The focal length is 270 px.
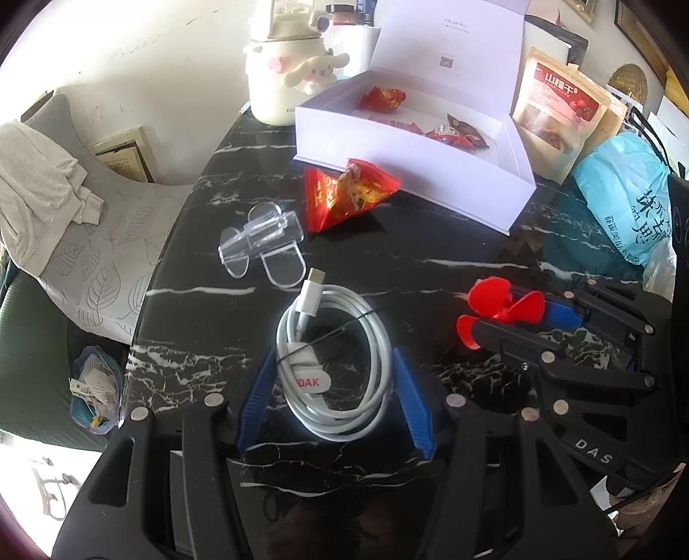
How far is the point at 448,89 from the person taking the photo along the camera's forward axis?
29.3 centimetres

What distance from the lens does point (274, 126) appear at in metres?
0.296

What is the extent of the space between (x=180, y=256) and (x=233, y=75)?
0.582 metres

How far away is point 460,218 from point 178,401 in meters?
0.259

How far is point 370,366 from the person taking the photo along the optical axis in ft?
0.478

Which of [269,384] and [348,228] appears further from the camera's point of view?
[348,228]

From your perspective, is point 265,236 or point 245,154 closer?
point 265,236

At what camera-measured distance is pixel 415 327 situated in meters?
0.160

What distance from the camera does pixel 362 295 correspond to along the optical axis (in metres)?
0.171

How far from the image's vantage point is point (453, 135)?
10.74 inches

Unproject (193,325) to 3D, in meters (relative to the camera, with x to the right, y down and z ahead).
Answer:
(-0.093, 0.032, 0.154)

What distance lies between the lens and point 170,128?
0.574 metres

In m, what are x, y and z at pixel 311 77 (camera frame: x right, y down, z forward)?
(-0.026, -0.213, 0.225)

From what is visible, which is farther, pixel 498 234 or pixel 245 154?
pixel 245 154

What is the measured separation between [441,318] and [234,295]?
0.137 m

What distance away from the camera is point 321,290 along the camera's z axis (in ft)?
0.419

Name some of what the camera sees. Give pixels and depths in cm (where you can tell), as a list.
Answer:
- coiled white cable (334,366)
- white box (459,183): 19.7 cm

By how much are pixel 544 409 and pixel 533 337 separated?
0.038 meters
